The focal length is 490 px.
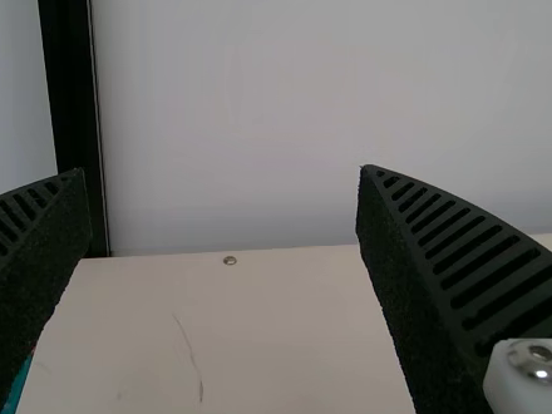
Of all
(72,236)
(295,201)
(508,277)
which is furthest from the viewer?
(295,201)

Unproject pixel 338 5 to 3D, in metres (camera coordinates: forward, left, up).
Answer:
(0.491, -0.063, 0.206)

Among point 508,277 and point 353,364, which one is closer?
point 508,277

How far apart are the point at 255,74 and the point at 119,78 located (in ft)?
0.46

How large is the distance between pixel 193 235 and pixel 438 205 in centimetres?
48.6

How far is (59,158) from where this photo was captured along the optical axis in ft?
1.51

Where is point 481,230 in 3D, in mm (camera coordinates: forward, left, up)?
(100, -41, -5)

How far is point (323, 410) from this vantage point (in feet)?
1.22

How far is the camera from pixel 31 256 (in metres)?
0.10

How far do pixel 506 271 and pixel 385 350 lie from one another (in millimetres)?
364

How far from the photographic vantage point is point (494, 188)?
62.9 cm

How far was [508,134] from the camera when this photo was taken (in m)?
0.60

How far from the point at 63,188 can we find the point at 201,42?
39.8 centimetres

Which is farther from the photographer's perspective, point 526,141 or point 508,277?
point 526,141

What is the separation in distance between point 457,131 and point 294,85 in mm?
207

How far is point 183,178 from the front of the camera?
54.3 cm

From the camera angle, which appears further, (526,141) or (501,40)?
(526,141)

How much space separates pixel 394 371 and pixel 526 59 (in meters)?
0.38

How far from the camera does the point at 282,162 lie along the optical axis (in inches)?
21.95

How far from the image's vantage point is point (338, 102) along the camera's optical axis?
1.766 feet

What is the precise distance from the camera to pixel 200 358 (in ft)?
1.33

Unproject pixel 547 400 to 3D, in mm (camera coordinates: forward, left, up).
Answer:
(65, -35, -25)

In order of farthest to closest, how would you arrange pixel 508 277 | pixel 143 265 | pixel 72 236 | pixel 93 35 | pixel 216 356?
pixel 143 265
pixel 93 35
pixel 216 356
pixel 72 236
pixel 508 277
